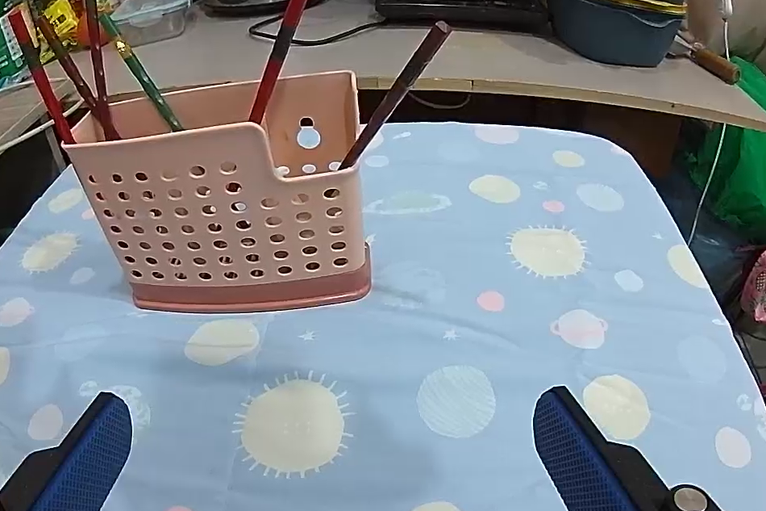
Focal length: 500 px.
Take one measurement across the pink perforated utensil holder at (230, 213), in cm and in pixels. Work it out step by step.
Actual span ≈ 16.0 cm
Opposite edges: (207, 86), (231, 311)
Span in pixels = sqrt((231 - 207)^2 + (311 - 86)^2) = 226 px
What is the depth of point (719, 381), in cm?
26.2
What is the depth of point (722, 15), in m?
0.58
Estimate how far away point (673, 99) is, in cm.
53.6
